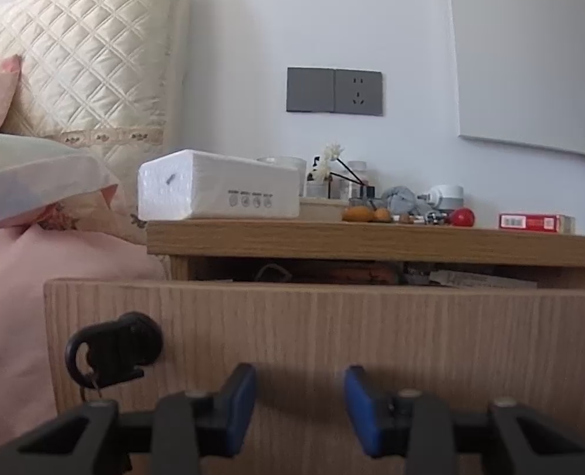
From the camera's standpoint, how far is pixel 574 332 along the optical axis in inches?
5.97

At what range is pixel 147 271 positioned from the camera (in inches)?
19.84

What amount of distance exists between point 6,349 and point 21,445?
8.02 inches

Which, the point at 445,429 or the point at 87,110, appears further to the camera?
the point at 87,110

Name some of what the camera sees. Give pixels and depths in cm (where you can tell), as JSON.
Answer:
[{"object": "red ball", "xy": [462, 218]}, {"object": "drawer", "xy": [392, 347], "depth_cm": 15.5}, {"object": "white tissue pack", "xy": [217, 189], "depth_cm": 35.8}, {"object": "red box", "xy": [532, 222]}]

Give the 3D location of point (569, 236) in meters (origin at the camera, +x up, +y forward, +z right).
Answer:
(0.005, 0.285, 0.213)

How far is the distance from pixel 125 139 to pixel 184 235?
38.8 cm

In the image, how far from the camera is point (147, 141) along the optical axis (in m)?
0.625

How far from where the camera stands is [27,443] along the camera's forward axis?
69 mm

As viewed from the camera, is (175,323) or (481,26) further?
(481,26)

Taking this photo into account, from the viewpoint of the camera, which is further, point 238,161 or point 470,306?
point 238,161

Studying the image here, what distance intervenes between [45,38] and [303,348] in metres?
0.750

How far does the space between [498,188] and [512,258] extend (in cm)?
52.0

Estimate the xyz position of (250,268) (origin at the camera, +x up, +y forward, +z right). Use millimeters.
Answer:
(-25, 349, -34)

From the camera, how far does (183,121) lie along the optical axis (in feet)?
2.458

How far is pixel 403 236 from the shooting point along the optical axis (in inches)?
11.50

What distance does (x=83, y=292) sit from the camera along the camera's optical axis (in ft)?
0.526

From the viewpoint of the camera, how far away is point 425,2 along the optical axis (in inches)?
28.93
